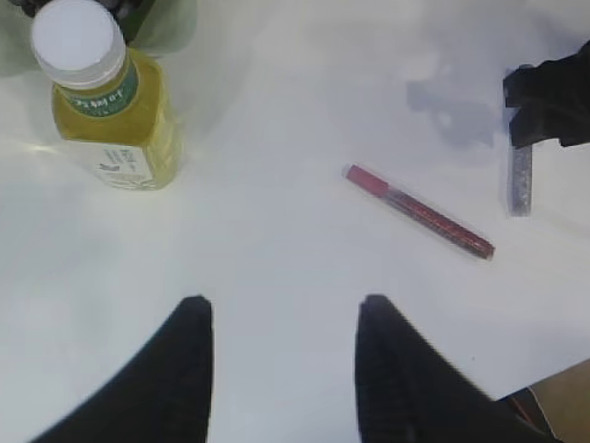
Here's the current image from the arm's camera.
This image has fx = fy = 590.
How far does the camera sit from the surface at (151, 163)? about 15.1 inches
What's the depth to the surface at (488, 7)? about 20.6 inches
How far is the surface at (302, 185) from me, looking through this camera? about 18.8 inches
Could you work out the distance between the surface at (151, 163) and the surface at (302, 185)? about 5.4 inches
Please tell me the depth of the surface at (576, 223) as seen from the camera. about 19.6 inches
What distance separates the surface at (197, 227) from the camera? about 18.3 inches
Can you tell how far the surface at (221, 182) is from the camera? about 18.6 inches
